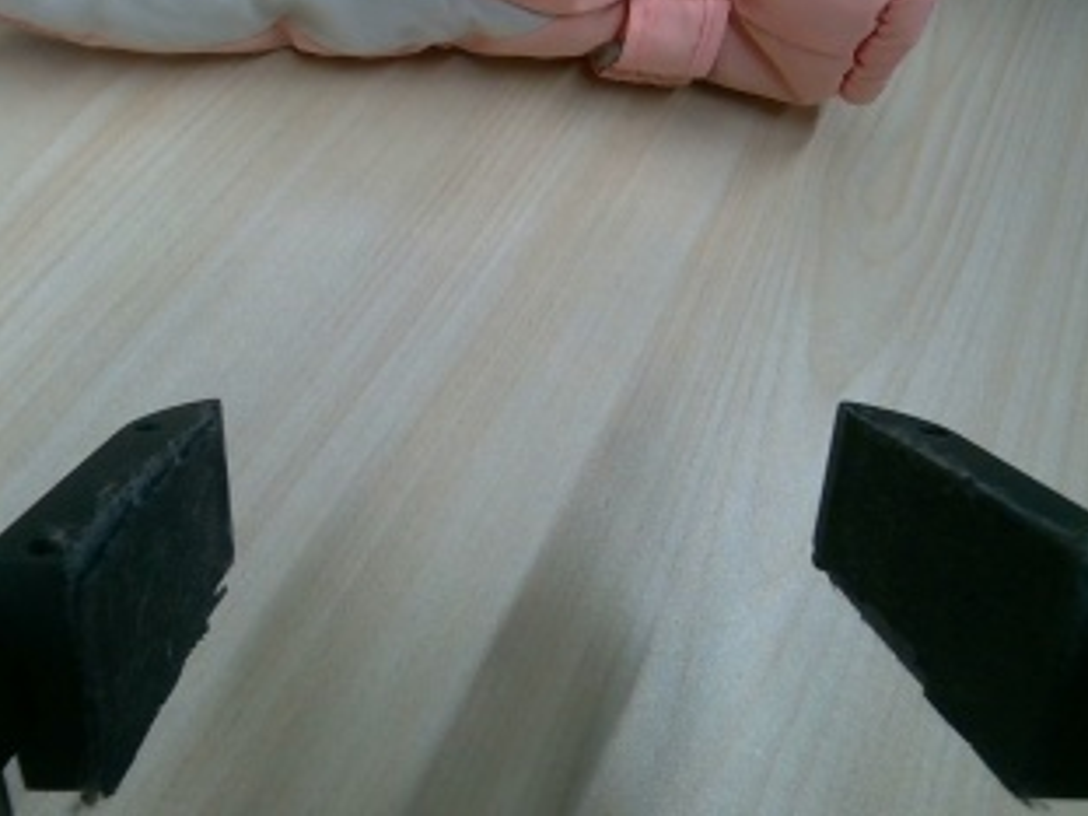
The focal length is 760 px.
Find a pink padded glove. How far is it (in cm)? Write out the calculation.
Pixel: (788, 36)
Edge pixels: (71, 40), (914, 40)
Apparent size = 914 − 71 = 843 px
Actual size ≈ 16.7 cm
Depth = focal length × actual size ÷ apparent size = 760 × 16.7 ÷ 843 = 15.1 cm
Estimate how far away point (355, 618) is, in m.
0.121
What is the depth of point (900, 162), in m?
0.185
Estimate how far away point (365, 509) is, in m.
0.129
